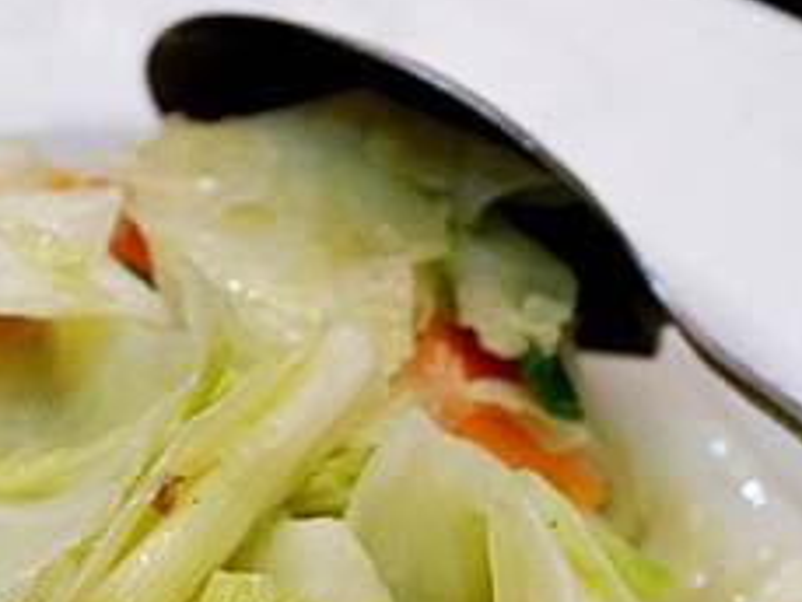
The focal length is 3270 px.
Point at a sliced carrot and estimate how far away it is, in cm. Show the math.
Position in the image: (492, 421)
Edges: (415, 344), (597, 509)
Span in the image = √((597 - 415)² + (509 - 344)²) = 246 px
Real span ≈ 2.9 cm
Depth = focal length × real span / span in the image = 3270 × 2.9 / 246 = 38.5 cm
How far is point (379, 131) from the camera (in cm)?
40.5
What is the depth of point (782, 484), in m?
0.386
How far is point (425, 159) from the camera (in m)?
0.403
